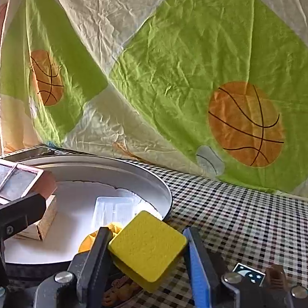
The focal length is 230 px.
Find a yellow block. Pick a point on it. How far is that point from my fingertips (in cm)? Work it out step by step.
Where the fingertips would meet: pixel (148, 237), depth ≈ 12.9 cm
Yellow block: pixel (147, 249), depth ≈ 10.2 cm
Forward = object depth - fingertip depth = 10.2 - 12.9 = -2.7 cm
Right of the fingertips ≈ 0.0 cm
Down from the fingertips ≈ -0.2 cm
Distance = sqrt(forward^2 + right^2 + down^2) = sqrt((-2.7)^2 + 0.0^2 + (-0.2)^2) = 2.7 cm
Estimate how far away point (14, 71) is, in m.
0.593
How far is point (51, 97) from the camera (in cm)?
55.7
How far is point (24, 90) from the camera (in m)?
0.609
